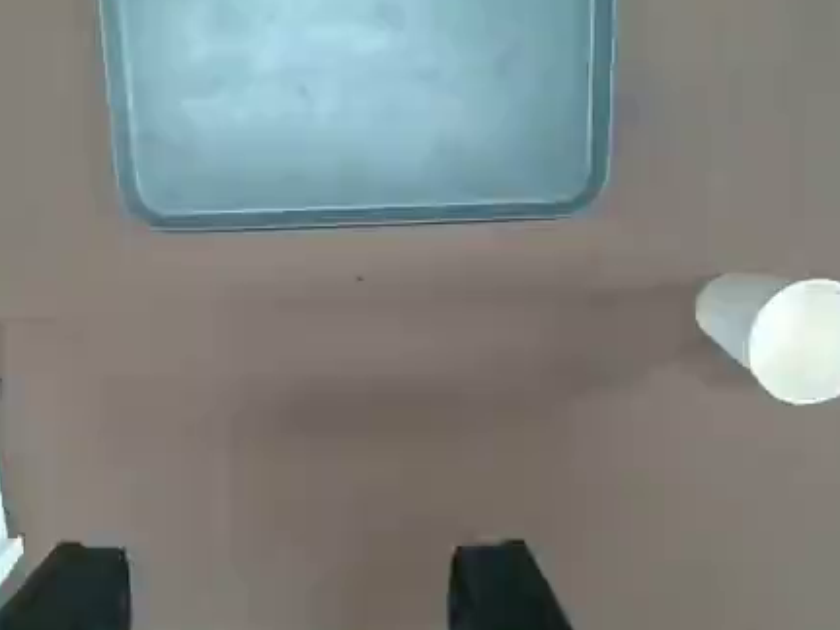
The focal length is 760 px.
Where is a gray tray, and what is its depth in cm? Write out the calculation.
Pixel: (357, 34)
Edge pixels: (104, 37), (612, 37)
Apparent size = 612 - 104 = 508 px
True size ≈ 35.4 cm
Depth = focal length * true size / apparent size = 760 * 35.4 / 508 = 53.0 cm
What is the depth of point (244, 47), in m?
0.525
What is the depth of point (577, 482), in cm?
59.2
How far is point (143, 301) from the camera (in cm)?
56.9
